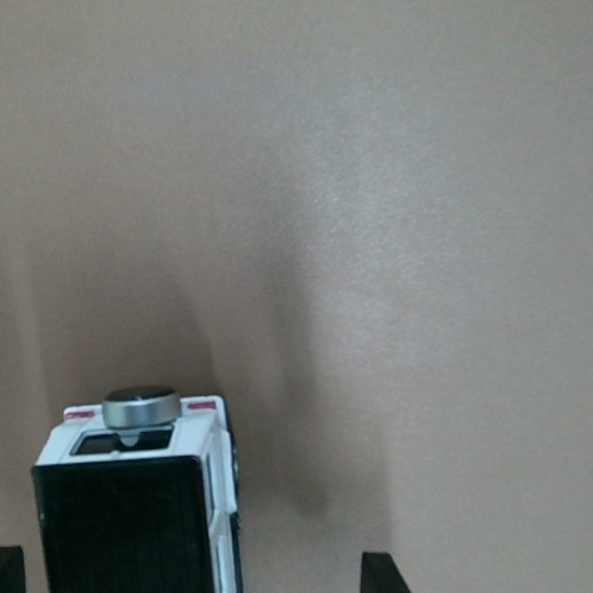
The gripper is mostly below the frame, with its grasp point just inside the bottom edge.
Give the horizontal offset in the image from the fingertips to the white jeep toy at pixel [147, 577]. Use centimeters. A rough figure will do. The left/right gap between the gripper fingers and the white jeep toy at pixel [147, 577] measures 1 centimeter to the left.
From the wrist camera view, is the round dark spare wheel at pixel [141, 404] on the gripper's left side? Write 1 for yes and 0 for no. 1
